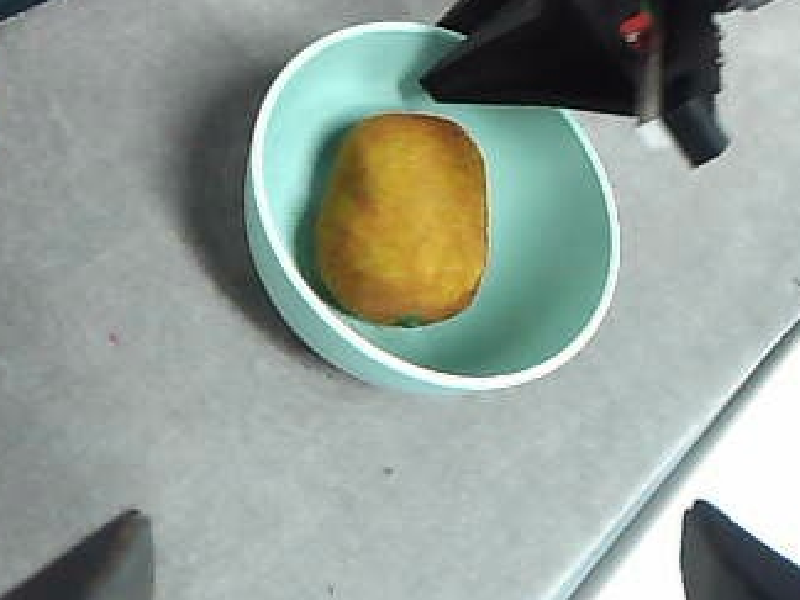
Would you need to slide right to line up with the bowl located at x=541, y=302?
Answer:
yes
From the tips of the fingers, how far is it to the golden-brown fruit? Tell me briefly.
Answer:
21.7 centimetres, roughly.
Please tell me the depth of the bowl as seen from the camera. Tell me briefly.
Answer:
Maybe 35.9 centimetres.
